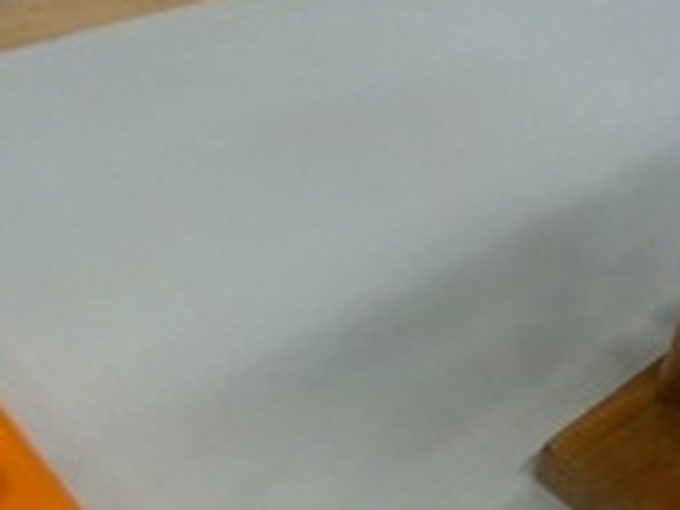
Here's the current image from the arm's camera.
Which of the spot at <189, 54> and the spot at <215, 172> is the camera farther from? the spot at <189, 54>
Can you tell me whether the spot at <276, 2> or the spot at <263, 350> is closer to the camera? the spot at <263, 350>
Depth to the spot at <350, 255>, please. 14 inches
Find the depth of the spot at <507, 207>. 15 inches
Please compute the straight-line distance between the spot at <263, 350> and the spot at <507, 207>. 5 inches
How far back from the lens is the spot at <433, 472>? 11 inches
